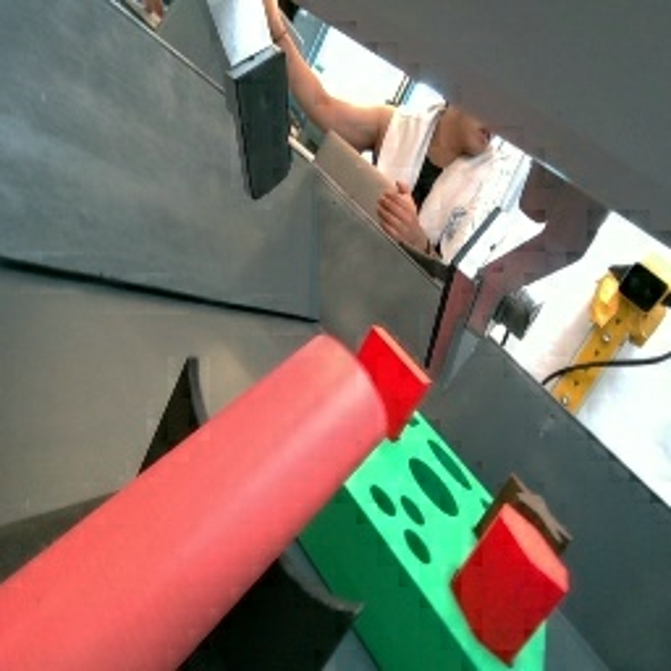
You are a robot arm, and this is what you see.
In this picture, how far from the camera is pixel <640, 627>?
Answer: Roughly 44.7 centimetres
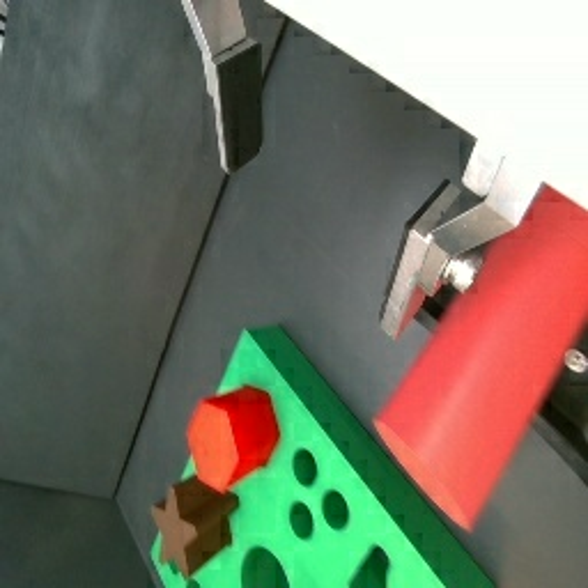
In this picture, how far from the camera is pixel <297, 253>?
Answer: Roughly 33.6 centimetres
